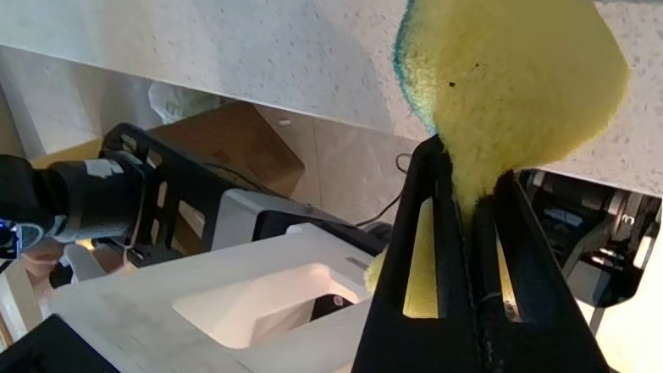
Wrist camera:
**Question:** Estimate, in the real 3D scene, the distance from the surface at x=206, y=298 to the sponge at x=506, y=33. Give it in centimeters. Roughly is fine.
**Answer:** 29

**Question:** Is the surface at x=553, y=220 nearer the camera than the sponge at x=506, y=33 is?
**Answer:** no

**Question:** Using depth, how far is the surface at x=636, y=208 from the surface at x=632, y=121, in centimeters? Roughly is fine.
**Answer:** 81

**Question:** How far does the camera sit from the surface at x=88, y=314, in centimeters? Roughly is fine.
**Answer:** 31

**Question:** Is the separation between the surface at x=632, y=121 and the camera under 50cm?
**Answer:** yes

